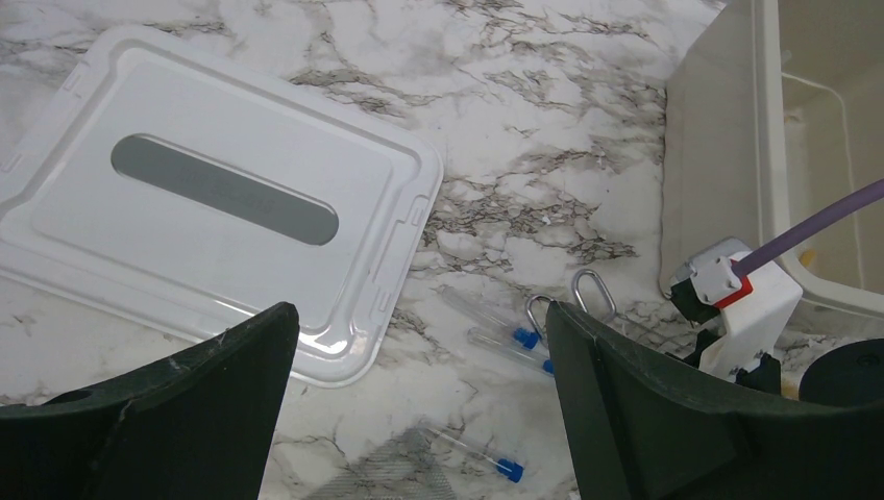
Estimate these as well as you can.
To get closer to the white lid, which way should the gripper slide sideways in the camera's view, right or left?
Left

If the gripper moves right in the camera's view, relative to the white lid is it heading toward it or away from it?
Away from it

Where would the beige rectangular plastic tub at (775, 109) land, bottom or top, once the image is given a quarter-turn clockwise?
Bottom

